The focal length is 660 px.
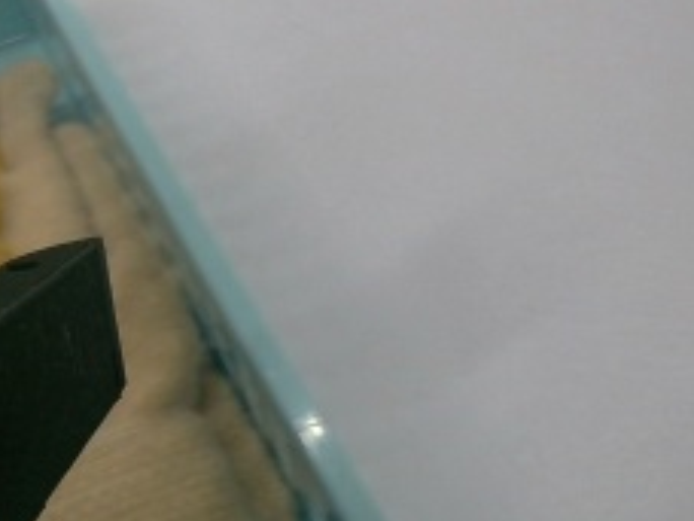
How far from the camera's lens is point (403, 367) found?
8.04 inches

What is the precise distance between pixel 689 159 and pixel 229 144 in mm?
172

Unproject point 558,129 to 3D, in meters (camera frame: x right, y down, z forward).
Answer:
(0.081, -0.050, 0.249)

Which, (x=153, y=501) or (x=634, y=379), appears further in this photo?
(x=634, y=379)

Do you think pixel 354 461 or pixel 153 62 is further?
pixel 153 62

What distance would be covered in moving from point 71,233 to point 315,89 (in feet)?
0.37

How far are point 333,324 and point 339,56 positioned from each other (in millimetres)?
115

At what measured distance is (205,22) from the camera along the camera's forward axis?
27.2cm

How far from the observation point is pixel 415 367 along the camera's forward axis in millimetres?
204

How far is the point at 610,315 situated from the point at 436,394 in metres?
0.07

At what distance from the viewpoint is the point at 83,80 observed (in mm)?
190

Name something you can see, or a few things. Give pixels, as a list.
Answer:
- turquoise perforated plastic basket (248,361)

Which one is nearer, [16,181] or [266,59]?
[16,181]

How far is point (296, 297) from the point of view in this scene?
215 mm

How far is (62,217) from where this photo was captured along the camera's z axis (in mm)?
182

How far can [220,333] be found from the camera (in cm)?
16.5

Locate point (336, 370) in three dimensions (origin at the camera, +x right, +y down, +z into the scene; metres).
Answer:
(-0.003, 0.034, 0.203)

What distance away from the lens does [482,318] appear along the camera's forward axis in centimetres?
21.2
